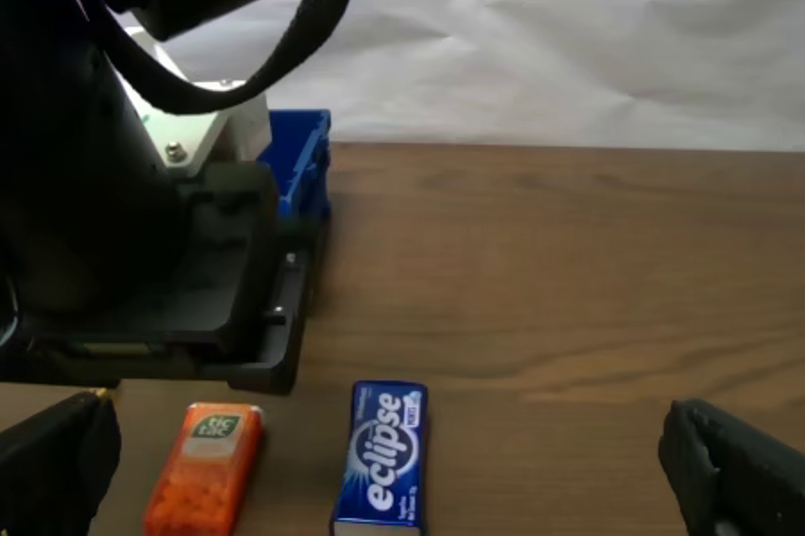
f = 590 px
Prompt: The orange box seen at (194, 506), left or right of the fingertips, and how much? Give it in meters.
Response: Left by 0.087 m.

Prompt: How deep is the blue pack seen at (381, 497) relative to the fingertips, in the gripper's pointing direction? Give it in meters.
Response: 0.081 m.

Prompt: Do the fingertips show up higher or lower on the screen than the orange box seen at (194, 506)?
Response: Higher.

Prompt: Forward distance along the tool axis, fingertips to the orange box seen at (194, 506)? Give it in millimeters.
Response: 85 mm.

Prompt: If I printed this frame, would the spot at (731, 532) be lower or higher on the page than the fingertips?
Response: Lower.

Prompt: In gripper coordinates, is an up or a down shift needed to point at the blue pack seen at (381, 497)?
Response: Down.

